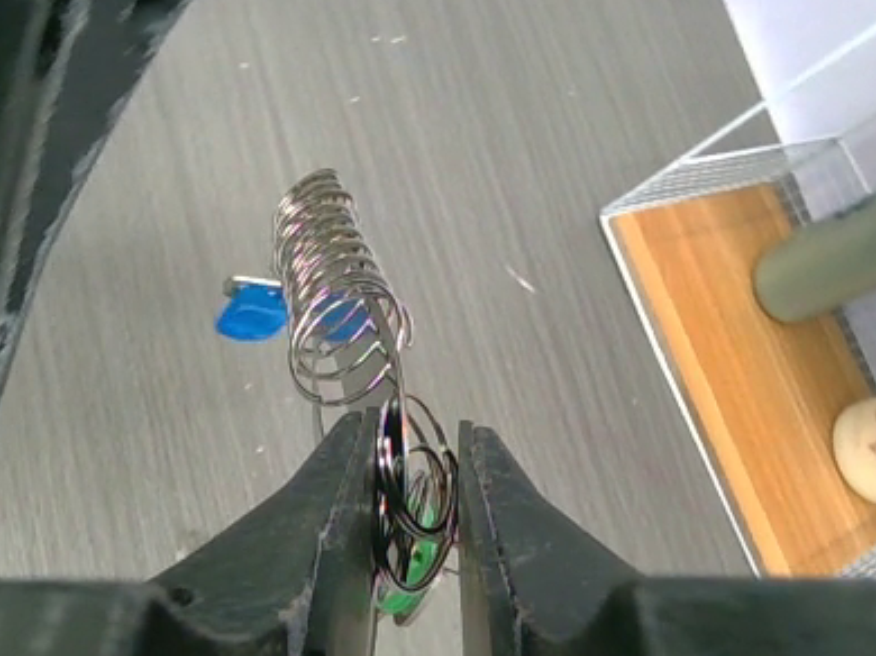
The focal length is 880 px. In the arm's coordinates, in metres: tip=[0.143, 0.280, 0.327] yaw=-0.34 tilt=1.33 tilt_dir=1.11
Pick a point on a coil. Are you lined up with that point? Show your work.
Coil: pixel (351, 329)
Going straight down, the gripper lands at: (123, 622)
Error right in the picture ≈ -0.011 m (as if seen from straight overhead; perspective puts the point's pixel right of the landing spot)
Error up in the picture ≈ 0.020 m
Picture right, in the arm's axes = (cos(yaw), sin(yaw)) = (cos(-0.34), sin(-0.34)) = (0.943, -0.333)
Picture up, in the arm's axes = (-sin(yaw), cos(yaw)) = (0.333, 0.943)
Move = error right · picture right + error up · picture up = -0.011 · (0.943, -0.333) + 0.020 · (0.333, 0.943) = (-0.004, 0.023) m
Goal = tip + move = (0.143, 0.280) + (-0.004, 0.023) = (0.139, 0.303) m
Distance to move = √((-0.004)² + 0.023²) = 0.023 m
Lined up (within 0.02 m)? 0.023 ≥ 0.02, so no
